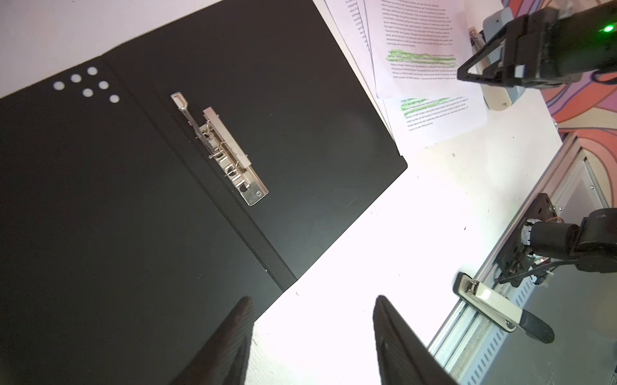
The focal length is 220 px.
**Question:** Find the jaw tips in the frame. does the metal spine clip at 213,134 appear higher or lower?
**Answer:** higher

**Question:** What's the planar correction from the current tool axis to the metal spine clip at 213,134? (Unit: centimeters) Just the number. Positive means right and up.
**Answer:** -10.9, 2.9

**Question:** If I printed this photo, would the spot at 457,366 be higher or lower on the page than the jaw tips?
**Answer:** lower

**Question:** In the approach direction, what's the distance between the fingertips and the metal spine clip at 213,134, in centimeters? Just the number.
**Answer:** 19.0

